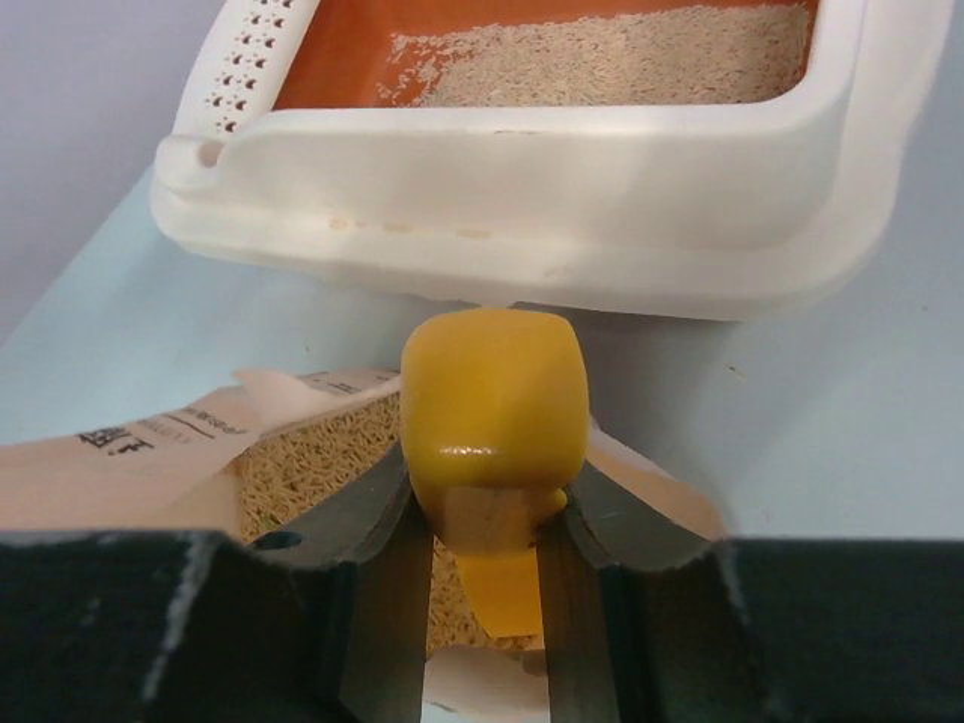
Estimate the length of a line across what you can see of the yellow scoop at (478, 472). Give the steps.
Real size ≈ 2.5 cm
Endpoints: (410, 472), (576, 472)
Size in pixels = 576 − 410 = 166 px
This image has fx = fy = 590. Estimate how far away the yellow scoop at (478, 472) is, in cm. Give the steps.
Distance = focal length × real size ÷ size in pixels = 590 × 2.5 ÷ 166 = 8.9 cm
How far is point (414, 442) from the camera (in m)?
0.086
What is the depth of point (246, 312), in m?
0.446
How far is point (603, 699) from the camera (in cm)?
6.6
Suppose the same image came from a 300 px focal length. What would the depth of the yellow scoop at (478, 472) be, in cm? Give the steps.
Distance = focal length × real size ÷ size in pixels = 300 × 2.5 ÷ 166 = 4.5 cm
